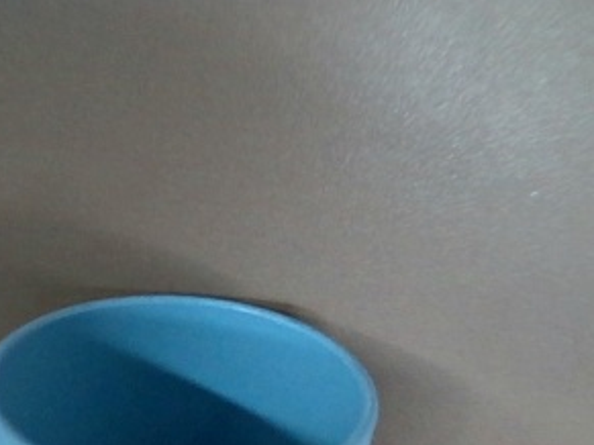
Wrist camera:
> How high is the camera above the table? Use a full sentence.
The lens's height over the table is 7.0 inches.
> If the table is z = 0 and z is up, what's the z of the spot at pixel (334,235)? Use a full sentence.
Relative to the table, the height of the spot at pixel (334,235) is 0.0 inches.
